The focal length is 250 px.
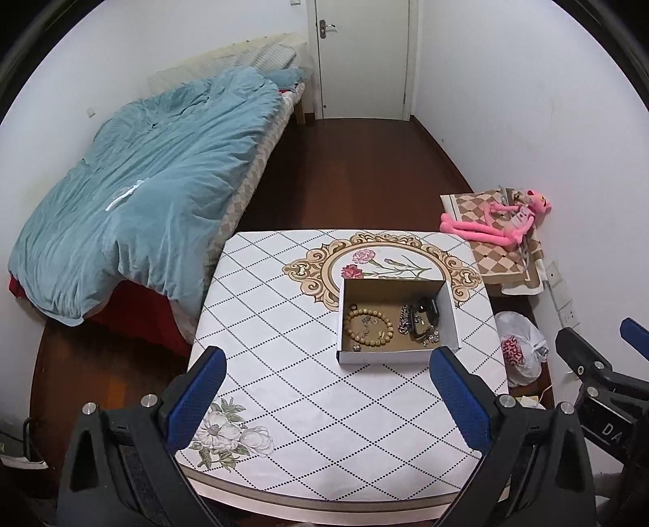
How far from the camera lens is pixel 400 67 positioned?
1537 millimetres

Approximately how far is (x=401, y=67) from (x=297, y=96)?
106.7cm

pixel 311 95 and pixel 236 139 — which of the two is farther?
pixel 311 95

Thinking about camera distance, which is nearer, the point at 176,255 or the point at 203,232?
the point at 176,255

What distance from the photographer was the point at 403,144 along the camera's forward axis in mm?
1679

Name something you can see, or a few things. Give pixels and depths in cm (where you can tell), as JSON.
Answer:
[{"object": "metal chain", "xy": [405, 322]}, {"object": "tabletop", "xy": [308, 397], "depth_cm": 34.6}]

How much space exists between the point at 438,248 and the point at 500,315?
1.765 feet

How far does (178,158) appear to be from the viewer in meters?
0.59

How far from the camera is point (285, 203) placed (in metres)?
1.30

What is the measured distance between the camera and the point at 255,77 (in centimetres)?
110.1

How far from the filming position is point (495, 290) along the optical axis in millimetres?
769

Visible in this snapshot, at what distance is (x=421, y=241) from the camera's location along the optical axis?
20.28 inches

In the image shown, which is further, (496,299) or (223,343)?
(496,299)

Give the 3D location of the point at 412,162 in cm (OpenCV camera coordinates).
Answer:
(59.9, -77.7, 152.0)

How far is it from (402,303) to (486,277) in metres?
0.50

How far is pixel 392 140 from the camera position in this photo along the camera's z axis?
5.677 feet

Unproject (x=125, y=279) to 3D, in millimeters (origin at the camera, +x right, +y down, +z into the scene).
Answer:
(-433, 9, 412)

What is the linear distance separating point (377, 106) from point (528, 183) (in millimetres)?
1740
